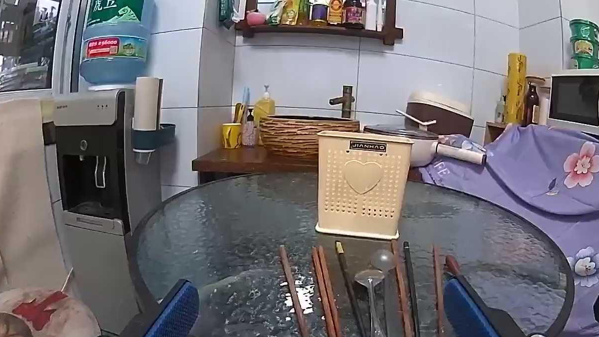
Does the cream perforated utensil holder measure less than 200 mm from side to side?
yes
Where along the depth axis is the cream perforated utensil holder, counting from the camera? Reply in plain English.
The depth is 450 mm.
How far off is the brown chopstick at column 282, row 251 from whoever took this picture? Reply in plain English.
About 416 mm from the camera.
Along the viewing direction, how far away is the thin wooden chopstick at column 321, row 251? Reply in plain English.
Somewhere near 409 mm.
